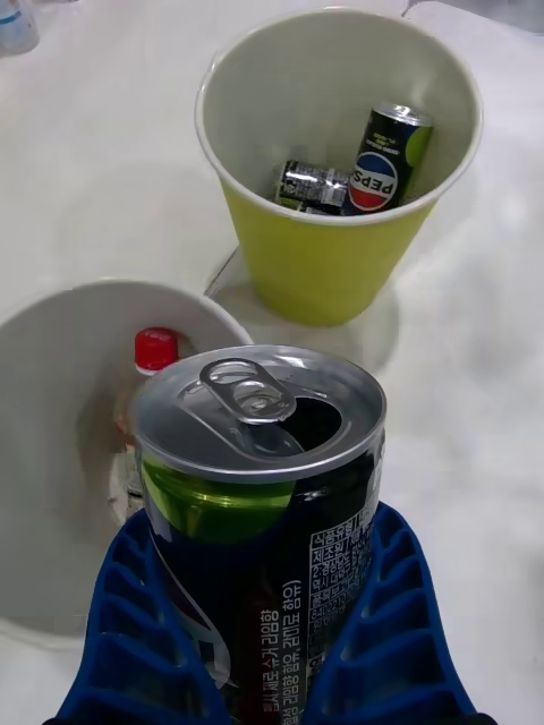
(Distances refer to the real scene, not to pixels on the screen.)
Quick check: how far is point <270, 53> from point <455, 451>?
roughly 407mm

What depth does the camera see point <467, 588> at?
roughly 417mm

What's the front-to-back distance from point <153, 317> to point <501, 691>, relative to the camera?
roughly 77mm

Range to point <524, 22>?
roughly 651mm

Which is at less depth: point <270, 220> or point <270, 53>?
point <270, 220>

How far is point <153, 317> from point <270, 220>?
roughly 106mm

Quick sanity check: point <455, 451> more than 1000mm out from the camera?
no

